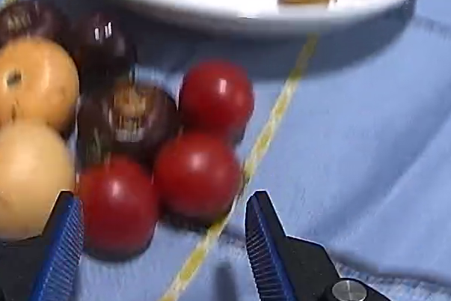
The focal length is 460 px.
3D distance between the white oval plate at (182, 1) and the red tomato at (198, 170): 2.8 inches
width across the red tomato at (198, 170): 1.2 inches
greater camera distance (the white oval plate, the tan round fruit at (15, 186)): The white oval plate
